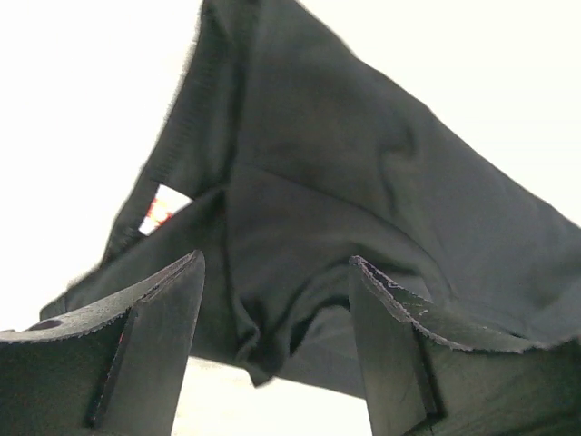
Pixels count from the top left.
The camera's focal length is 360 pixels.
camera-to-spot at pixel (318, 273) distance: 23.7 cm
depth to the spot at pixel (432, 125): 20.9 cm
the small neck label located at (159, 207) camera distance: 18.6 cm
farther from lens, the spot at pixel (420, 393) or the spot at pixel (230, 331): The spot at pixel (230, 331)
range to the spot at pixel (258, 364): 25.2 cm
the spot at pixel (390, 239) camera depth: 24.0 cm
